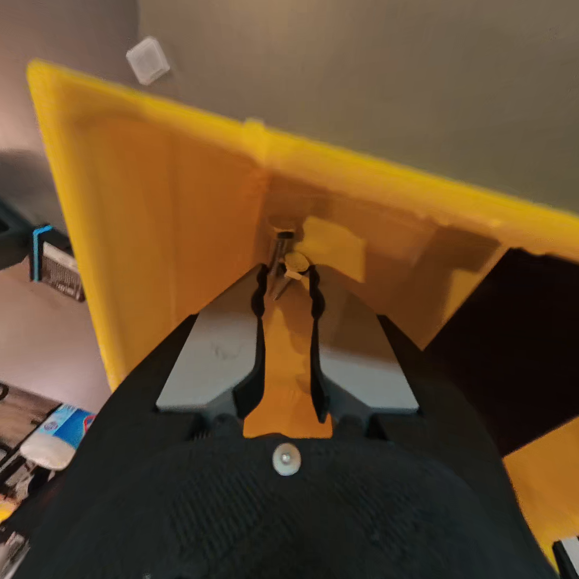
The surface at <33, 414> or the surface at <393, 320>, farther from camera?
surface at <33, 414>
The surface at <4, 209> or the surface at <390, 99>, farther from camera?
surface at <4, 209>
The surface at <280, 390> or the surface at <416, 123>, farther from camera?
surface at <280, 390>
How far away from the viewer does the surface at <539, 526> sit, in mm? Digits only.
183
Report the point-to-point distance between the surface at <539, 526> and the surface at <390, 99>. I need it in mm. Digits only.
309
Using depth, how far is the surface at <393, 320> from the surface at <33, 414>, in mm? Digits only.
4620
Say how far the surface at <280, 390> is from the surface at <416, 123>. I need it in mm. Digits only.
213
